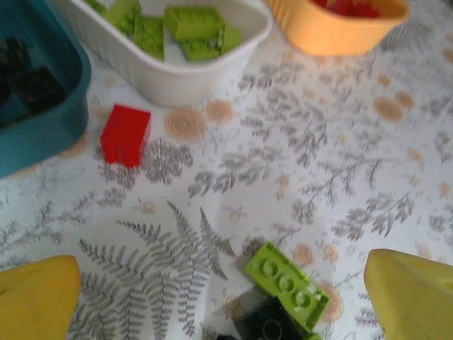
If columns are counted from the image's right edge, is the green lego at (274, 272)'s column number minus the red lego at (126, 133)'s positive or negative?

Negative

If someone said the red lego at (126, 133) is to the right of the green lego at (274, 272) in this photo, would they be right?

No

